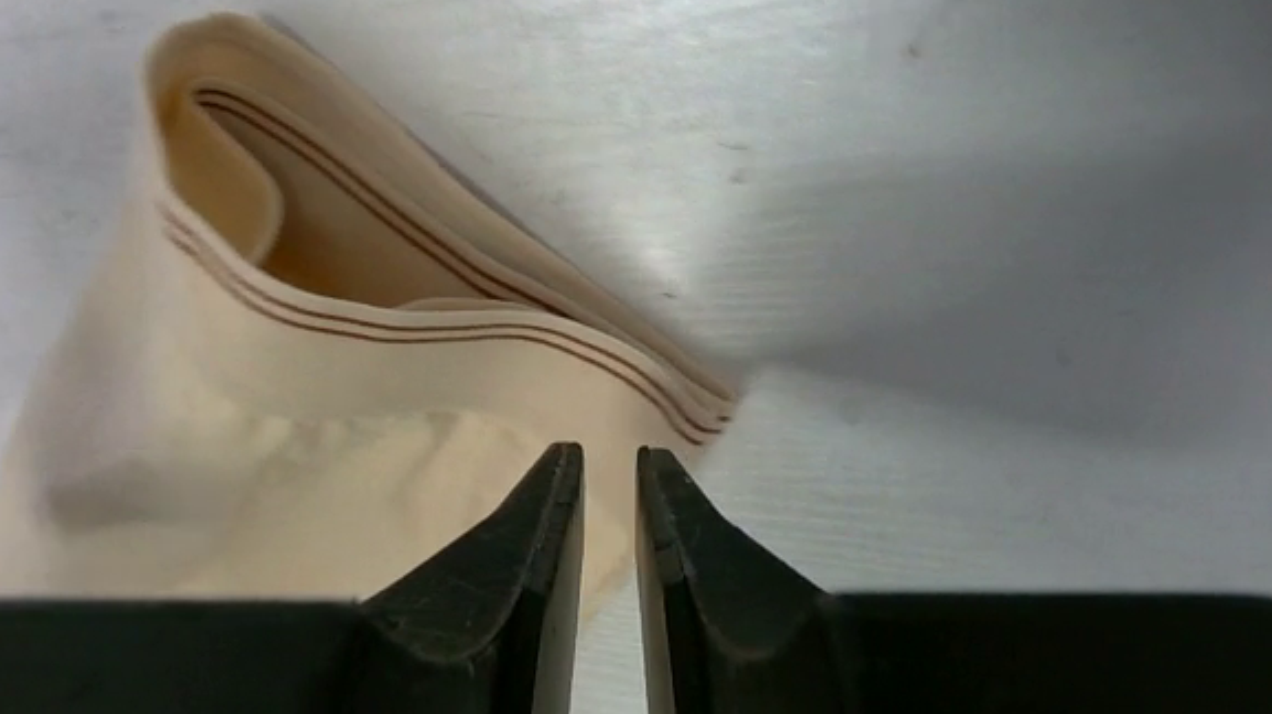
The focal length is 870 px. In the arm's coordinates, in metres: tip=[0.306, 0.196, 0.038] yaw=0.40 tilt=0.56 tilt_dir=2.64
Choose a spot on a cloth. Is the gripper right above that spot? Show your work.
Cloth: at (318, 355)
Spot straight below the gripper: (642, 384)
Offset right in the image ≈ -0.054 m
Offset up in the image ≈ 0.009 m
Image right, in the arm's axes = (cos(yaw), sin(yaw)) = (cos(0.40), sin(0.40)) = (0.921, 0.389)
Image up, in the arm's axes = (-sin(yaw), cos(yaw)) = (-0.389, 0.921)
Move = offset right × image right + offset up × image up = -0.054 × (0.921, 0.389) + 0.009 × (-0.389, 0.921) = (-0.053, -0.013) m
Goal = tip + move = (0.306, 0.196) + (-0.053, -0.013) = (0.253, 0.183) m
Distance to move = √((-0.053)² + (-0.013)²) = 0.055 m
Lined up (within 0.02 m)? 0.055 ≥ 0.02, so no
